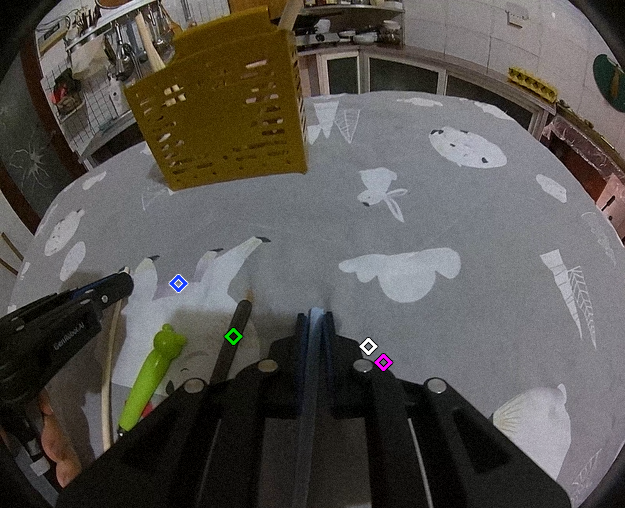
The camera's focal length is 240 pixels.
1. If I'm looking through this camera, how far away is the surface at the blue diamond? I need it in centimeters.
Around 15.4 cm
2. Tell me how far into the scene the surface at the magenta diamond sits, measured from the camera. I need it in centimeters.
Around 11.3 cm
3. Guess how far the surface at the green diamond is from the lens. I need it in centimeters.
Around 12.7 cm
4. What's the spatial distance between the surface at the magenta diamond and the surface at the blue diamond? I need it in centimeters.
Around 14.4 cm
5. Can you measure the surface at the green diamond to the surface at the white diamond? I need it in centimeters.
Around 7.5 cm
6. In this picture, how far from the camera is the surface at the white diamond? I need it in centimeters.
Around 11.9 cm
